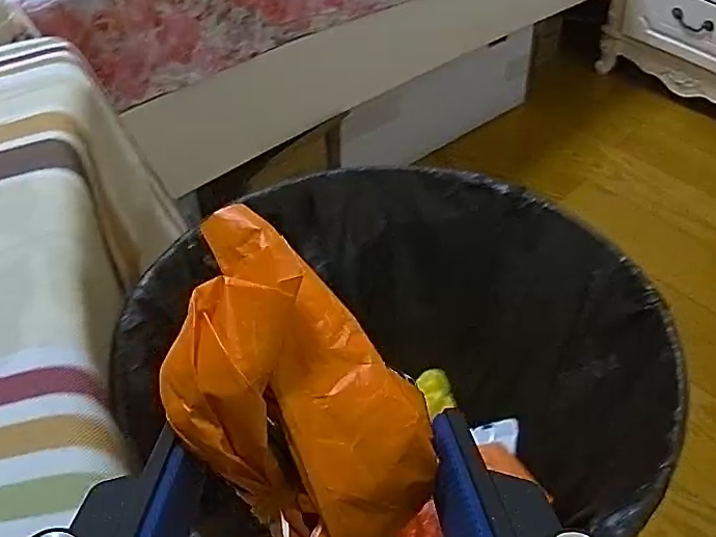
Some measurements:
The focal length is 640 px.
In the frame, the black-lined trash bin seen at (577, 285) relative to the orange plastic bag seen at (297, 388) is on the right.
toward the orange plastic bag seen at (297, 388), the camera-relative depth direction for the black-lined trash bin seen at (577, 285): closer
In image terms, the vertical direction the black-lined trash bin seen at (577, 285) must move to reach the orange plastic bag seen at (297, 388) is down.
